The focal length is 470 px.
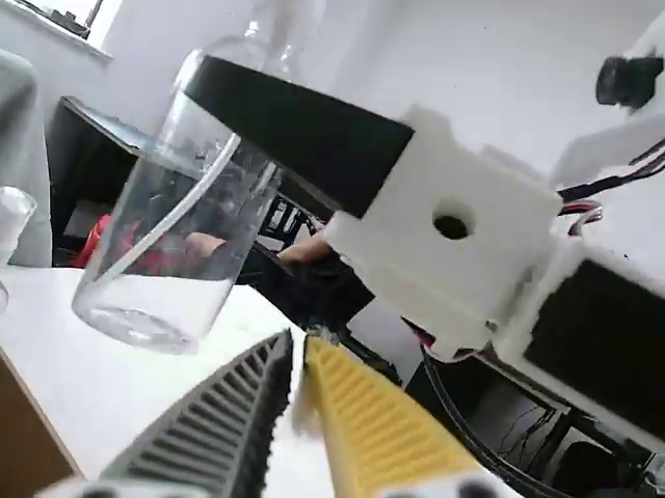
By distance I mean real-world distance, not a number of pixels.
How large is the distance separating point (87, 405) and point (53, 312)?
0.496ft

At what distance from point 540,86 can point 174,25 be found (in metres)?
1.810

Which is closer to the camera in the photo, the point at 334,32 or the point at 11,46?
the point at 11,46

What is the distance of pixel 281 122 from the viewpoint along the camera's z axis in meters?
0.121

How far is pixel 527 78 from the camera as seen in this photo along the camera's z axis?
7.670 feet

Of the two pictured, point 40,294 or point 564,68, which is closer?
point 40,294

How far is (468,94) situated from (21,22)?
2035 mm

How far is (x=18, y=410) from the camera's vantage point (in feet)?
0.917

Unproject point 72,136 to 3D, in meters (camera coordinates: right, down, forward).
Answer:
(-1.151, -0.503, 2.069)

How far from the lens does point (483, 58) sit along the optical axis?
2452mm

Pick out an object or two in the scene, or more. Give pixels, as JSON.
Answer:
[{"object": "bright window", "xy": [73, 14]}]

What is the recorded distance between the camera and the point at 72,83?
2048 millimetres

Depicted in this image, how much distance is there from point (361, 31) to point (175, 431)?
301.6 cm

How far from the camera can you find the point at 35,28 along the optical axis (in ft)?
6.171

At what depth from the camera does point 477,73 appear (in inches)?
96.79

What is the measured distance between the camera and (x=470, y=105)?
8.050 ft

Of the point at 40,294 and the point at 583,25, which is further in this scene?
the point at 583,25

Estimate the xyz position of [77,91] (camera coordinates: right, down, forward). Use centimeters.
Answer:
(-113.1, -70.1, 207.3)
